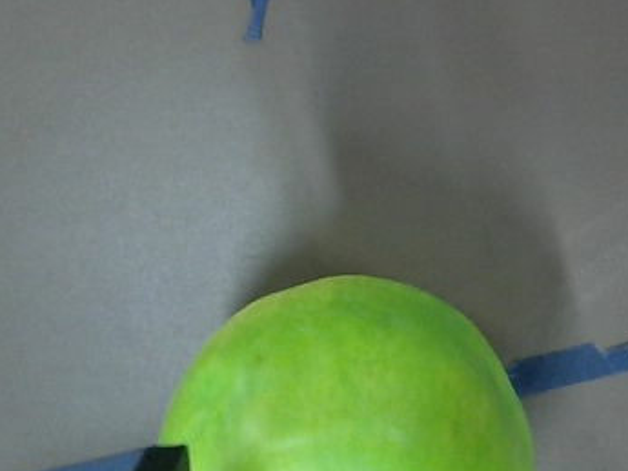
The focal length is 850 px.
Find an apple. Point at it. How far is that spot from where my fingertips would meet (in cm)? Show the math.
Where the fingertips would meet: at (442, 460), depth ≈ 16.0 cm
Apple: at (352, 439), depth ≈ 15.1 cm
Forward = object depth - fingertip depth = 15.1 - 16.0 = -0.9 cm
Right of the fingertips ≈ -1.7 cm
Down from the fingertips ≈ -0.7 cm
Distance = sqrt(forward^2 + right^2 + down^2) = sqrt((-0.9)^2 + (-1.7)^2 + (-0.7)^2) = 2.0 cm
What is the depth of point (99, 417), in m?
0.222
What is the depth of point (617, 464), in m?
0.217
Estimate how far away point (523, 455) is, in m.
0.167
